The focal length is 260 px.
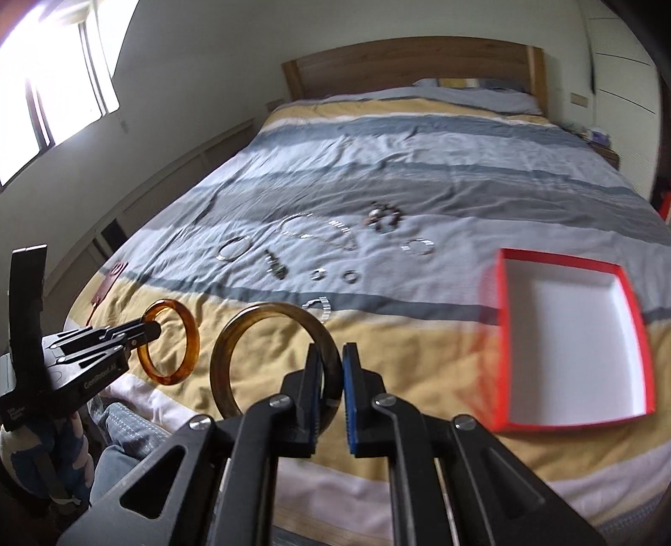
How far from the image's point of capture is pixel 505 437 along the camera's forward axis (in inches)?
6.00

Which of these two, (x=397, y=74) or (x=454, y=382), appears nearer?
(x=454, y=382)

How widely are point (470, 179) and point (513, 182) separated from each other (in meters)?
0.103

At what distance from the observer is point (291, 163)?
2.515ft

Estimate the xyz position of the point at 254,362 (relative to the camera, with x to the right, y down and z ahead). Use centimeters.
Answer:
(-9.0, 9.8, 26.5)

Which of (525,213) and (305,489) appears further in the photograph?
(525,213)

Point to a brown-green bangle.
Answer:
(273,357)

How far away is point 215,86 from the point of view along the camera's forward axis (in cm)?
144.2

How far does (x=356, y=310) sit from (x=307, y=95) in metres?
1.909

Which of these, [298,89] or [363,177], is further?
[298,89]

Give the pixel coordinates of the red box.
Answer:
(573,340)

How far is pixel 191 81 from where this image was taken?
4.043 feet

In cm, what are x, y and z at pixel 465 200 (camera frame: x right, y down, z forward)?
(23.5, -13.3, 41.8)

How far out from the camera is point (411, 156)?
618 mm

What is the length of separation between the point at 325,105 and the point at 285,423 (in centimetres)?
161.1

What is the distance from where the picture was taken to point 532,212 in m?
0.353

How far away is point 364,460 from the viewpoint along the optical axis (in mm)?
173

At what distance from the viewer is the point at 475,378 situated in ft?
0.669

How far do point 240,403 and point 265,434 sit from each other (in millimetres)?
193
